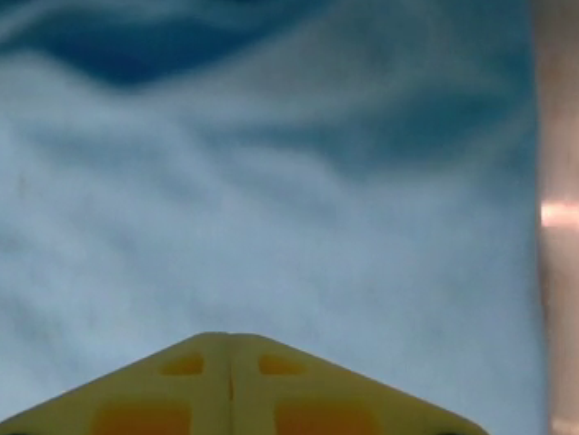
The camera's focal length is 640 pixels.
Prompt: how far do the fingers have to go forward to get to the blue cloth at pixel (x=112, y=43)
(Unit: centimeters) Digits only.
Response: 6.2

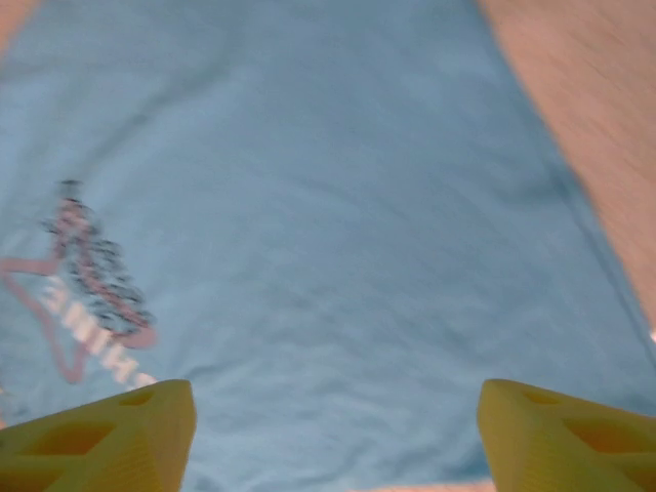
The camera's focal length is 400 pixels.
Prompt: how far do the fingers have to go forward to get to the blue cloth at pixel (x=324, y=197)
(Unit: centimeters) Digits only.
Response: 16.8

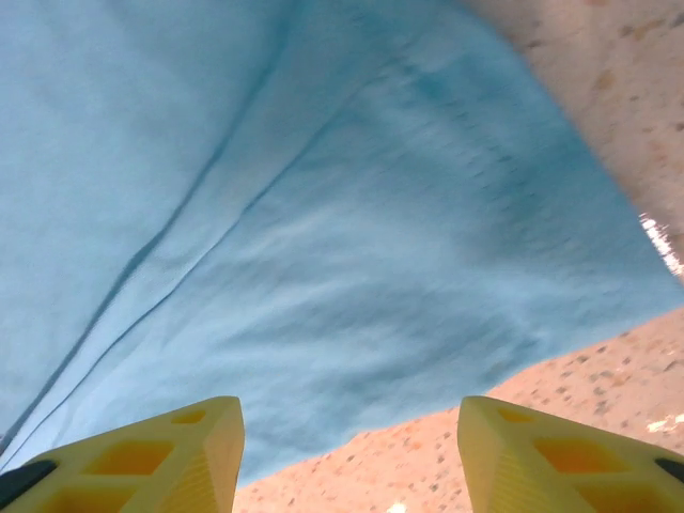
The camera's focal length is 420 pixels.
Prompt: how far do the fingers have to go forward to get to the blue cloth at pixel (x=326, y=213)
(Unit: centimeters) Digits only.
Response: 4.9

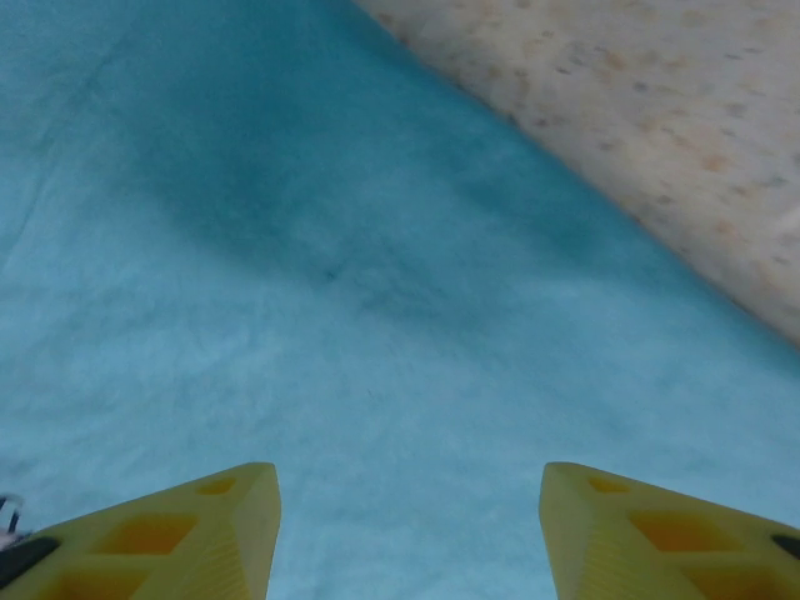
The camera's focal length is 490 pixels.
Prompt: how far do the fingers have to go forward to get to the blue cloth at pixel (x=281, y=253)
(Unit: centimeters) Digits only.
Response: 6.1

